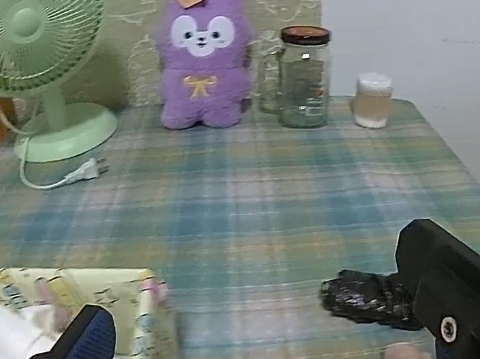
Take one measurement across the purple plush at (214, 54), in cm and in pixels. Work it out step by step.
Actual span ≈ 12.3 cm
Edges: (160, 56), (245, 53)
Span in pixels = sqrt((245 - 160)^2 + (56 - 53)^2) = 85 px
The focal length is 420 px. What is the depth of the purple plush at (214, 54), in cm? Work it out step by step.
Depth = focal length * actual span / span in pixels = 420 * 12.3 / 85 = 60.8 cm
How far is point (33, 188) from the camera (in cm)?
47.6
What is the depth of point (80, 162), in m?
0.53
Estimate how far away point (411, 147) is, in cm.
56.6
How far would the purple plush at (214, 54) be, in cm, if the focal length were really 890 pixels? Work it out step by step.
Depth = focal length * actual span / span in pixels = 890 * 12.3 / 85 = 128.8 cm
